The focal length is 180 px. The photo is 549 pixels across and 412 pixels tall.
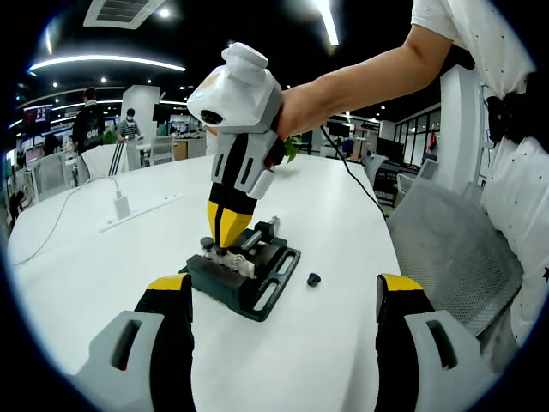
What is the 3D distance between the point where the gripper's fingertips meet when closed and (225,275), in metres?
0.098

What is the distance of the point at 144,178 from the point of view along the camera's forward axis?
25.88 inches

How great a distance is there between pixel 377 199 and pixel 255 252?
2994mm

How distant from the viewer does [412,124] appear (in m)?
4.622

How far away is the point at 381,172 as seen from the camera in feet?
8.434

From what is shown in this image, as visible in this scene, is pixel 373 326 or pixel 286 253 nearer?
pixel 373 326

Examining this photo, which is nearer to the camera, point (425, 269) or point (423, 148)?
point (425, 269)

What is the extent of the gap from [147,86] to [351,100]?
646.2cm

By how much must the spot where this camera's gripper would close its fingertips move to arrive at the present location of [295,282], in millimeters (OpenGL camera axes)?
(17, -61, -127)

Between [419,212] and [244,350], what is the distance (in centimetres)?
43.3

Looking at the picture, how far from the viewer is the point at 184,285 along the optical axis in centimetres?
8.6

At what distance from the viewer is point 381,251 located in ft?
1.076

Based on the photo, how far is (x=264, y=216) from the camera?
1.451ft

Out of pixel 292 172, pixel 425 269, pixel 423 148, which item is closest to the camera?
pixel 425 269

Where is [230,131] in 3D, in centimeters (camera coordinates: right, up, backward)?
(-5.5, 7.4, -18.3)

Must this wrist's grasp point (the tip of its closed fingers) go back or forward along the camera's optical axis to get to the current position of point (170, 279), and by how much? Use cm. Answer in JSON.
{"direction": "back", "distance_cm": 2.9}

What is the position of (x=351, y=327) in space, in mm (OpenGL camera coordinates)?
(84, -153, -166)

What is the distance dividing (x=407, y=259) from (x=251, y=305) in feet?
1.014

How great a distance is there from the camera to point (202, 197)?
1.688 feet

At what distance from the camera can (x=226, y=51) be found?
0.110 metres

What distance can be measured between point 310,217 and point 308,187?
0.289 meters

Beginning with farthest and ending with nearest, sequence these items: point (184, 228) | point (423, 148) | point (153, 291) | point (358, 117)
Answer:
1. point (358, 117)
2. point (423, 148)
3. point (184, 228)
4. point (153, 291)

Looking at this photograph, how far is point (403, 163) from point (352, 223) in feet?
9.868

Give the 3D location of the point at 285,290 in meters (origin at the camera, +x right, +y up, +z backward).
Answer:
(0.006, -0.124, -0.226)

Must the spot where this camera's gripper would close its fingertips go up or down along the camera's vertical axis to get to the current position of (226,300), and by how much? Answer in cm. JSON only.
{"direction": "down", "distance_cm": 5.8}

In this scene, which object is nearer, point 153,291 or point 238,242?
point 153,291

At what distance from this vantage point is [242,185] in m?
0.175
